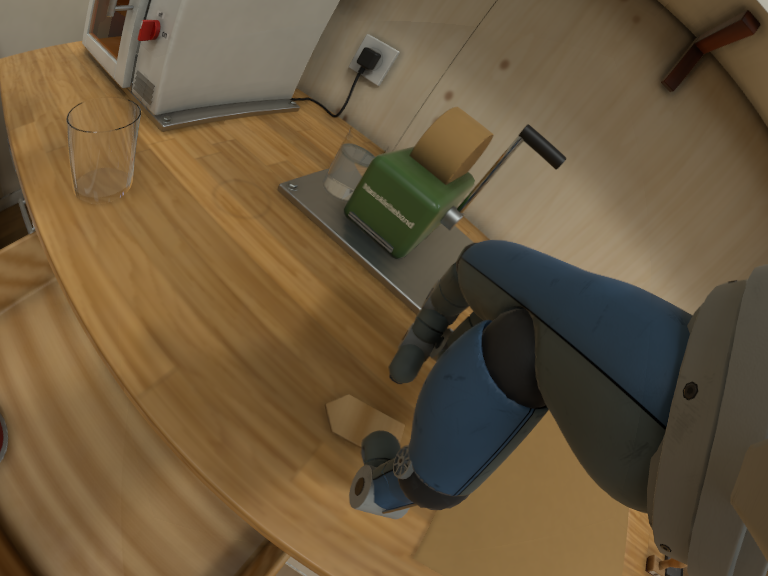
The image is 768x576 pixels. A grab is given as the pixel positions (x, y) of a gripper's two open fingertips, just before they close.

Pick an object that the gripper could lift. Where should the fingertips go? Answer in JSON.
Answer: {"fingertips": [[59, 156], [140, 152]]}

